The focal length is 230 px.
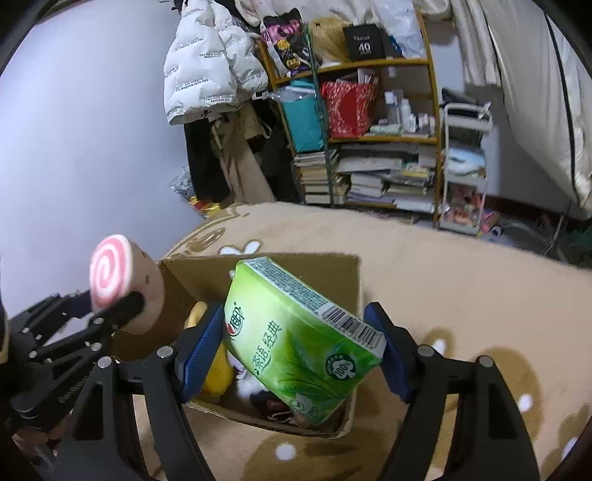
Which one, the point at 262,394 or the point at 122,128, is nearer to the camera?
the point at 262,394

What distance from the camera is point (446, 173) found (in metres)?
0.718

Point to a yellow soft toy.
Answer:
(218, 366)

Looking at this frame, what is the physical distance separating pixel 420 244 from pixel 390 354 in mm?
308

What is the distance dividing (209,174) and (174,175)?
11.22 inches

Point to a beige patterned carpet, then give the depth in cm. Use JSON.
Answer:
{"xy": [462, 281], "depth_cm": 25.3}

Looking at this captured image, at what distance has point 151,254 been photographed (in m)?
1.125

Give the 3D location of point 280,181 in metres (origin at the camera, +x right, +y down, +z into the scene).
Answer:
(-0.077, -0.345, 1.195)

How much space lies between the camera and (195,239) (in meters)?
0.548

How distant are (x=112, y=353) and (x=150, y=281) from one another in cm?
12.0

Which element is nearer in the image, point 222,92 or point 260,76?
point 222,92

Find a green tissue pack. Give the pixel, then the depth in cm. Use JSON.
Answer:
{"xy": [299, 340], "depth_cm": 8.3}

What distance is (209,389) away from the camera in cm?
18.1

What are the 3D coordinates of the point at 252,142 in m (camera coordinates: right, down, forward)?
(-0.214, -0.526, 1.070)

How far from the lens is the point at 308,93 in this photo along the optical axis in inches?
30.80

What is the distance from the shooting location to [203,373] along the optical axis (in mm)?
78

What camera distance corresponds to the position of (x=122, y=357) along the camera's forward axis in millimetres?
178

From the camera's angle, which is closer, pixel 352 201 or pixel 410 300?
pixel 410 300

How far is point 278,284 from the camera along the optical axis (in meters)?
0.095

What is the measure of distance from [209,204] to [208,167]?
224 mm
